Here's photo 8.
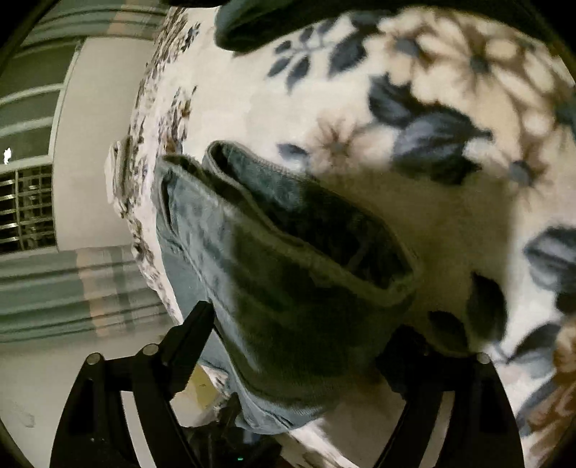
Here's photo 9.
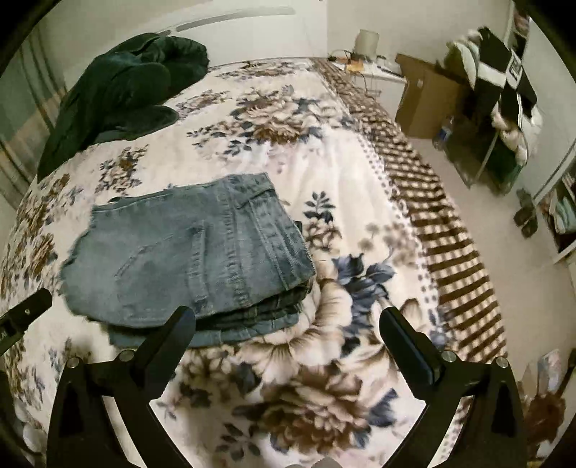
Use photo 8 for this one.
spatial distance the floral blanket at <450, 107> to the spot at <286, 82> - 94 mm.
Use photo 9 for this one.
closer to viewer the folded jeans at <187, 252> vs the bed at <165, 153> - The folded jeans.
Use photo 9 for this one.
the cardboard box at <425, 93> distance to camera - 995 mm.
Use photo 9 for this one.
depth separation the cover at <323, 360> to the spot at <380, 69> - 766 mm.
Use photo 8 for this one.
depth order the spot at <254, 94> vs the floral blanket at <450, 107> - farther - The spot at <254, 94>.
